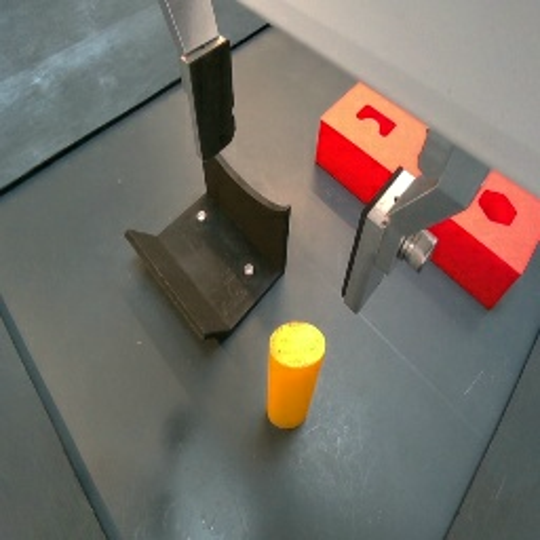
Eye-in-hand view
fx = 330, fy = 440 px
- Give the 3D distance separating the dark fixture at (x=211, y=258) and pixel (x=174, y=509). In inches, please. Format: JSON
- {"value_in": 7}
- Which one is less deep in the scene, pixel (x=427, y=353) or pixel (x=34, y=131)? Format: JSON
- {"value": "pixel (x=427, y=353)"}
- Ranking pixel (x=254, y=422) and pixel (x=448, y=254) by distance from the camera, which comes out farther? Format: JSON
- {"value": "pixel (x=448, y=254)"}
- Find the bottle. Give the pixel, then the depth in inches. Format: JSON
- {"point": null, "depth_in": null}
